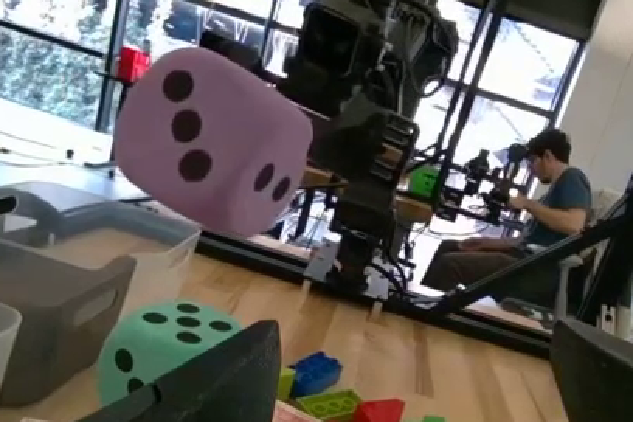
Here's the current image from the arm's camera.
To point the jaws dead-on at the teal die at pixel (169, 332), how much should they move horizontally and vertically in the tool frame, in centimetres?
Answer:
The in-plane displacement from the gripper axis to the teal die at pixel (169, 332) amounts to 15.5 cm to the left and 11.3 cm down.
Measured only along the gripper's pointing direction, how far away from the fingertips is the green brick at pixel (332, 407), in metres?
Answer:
The approach-axis offset between the TCP and the green brick at pixel (332, 407) is 0.263 m.
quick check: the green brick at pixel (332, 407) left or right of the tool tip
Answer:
The green brick at pixel (332, 407) is positioned to the gripper's left.
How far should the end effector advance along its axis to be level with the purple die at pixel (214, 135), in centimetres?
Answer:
Moving straight along its axis, the tool tip reaches the level of the purple die at pixel (214, 135) after 17.3 cm.
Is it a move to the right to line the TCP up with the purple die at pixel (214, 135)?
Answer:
nope
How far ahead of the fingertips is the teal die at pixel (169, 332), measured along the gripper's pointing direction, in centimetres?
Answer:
The gripper's remaining advance to be level with the teal die at pixel (169, 332) is 20.9 cm.
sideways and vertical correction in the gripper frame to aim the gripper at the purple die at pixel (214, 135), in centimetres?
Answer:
The sideways and vertical offset from the gripper's axis to the purple die at pixel (214, 135) is 9.7 cm to the left and 2.4 cm up.
